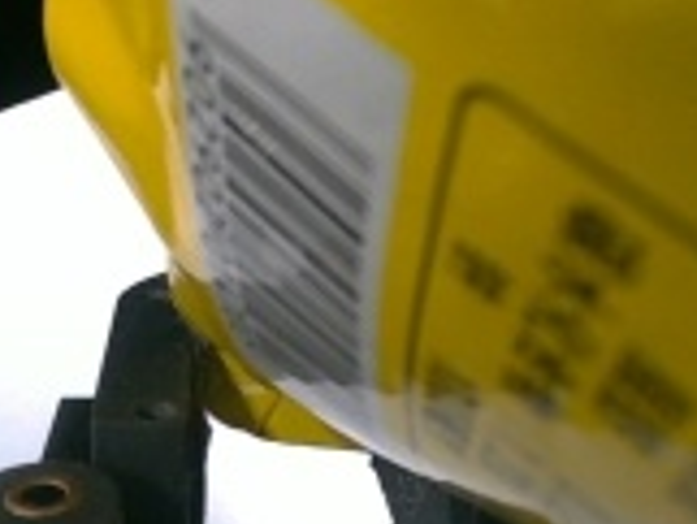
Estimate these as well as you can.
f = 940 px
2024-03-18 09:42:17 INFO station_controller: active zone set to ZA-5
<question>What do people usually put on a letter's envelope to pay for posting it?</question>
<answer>A postage stamp</answer>
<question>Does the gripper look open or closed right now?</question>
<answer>It looks open.</answer>
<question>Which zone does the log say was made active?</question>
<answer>The log says the active zone was set to ZA-5.</answer>
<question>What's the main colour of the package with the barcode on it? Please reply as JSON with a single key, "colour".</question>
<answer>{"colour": "yellow"}</answer>
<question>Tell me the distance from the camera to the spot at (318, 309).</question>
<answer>0.06 m</answer>
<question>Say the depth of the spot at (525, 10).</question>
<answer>0.04 m</answer>
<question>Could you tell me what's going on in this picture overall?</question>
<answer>A yellow package with a barcode and some blurry dark printing fills much of the view, very close to the camera. Dark gripper parts show along the bottom edge, and behind them is a bright white background with a dark area in the top left corner.</answer>
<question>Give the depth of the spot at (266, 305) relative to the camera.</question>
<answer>0.07 m</answer>
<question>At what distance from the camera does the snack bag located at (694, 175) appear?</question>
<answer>0.04 m</answer>
